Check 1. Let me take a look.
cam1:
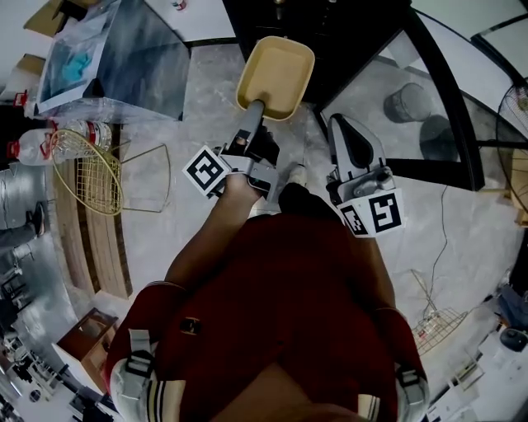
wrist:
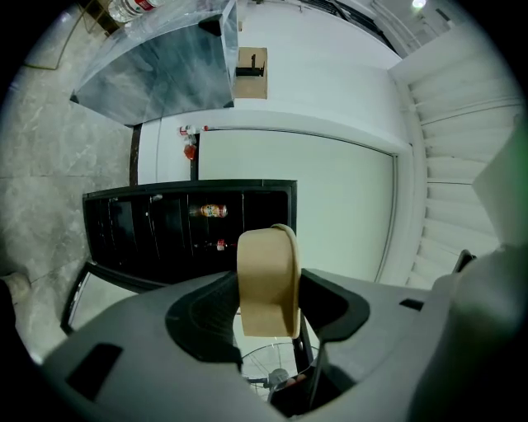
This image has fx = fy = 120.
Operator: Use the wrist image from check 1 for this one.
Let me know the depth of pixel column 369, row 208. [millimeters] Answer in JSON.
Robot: {"value_mm": 1106}
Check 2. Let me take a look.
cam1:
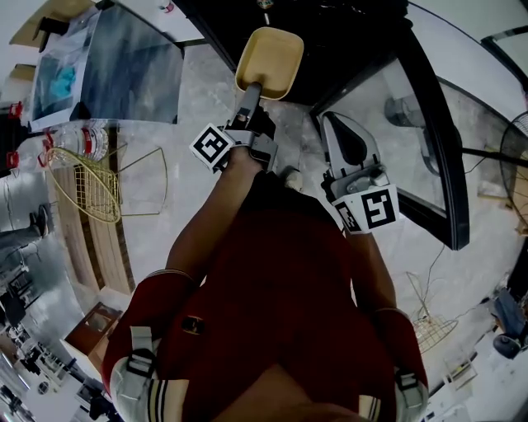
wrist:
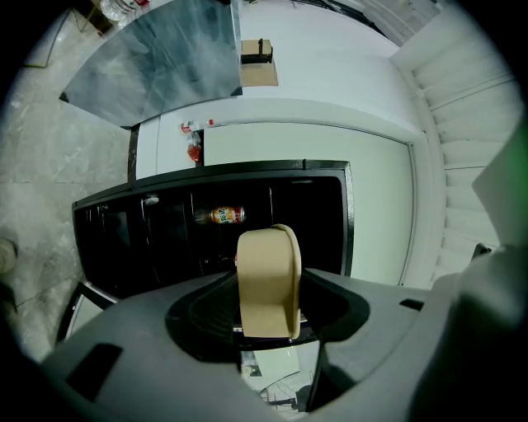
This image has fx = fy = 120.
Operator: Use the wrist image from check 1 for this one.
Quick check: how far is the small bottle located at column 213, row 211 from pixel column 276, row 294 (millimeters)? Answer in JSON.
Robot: {"value_mm": 538}
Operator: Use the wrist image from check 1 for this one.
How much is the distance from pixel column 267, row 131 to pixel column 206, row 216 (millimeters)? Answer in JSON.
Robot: {"value_mm": 772}
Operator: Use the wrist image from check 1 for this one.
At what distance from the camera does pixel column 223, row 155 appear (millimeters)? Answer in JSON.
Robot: {"value_mm": 870}
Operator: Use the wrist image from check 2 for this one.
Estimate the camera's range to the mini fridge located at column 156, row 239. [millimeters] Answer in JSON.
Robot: {"value_mm": 504}
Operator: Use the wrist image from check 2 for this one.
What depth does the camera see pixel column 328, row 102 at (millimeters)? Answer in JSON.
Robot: {"value_mm": 572}
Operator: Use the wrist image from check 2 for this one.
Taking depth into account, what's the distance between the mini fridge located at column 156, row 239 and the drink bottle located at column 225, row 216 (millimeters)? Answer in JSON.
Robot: {"value_mm": 431}
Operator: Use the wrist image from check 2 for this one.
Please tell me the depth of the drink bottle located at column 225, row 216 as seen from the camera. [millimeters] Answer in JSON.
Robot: {"value_mm": 429}
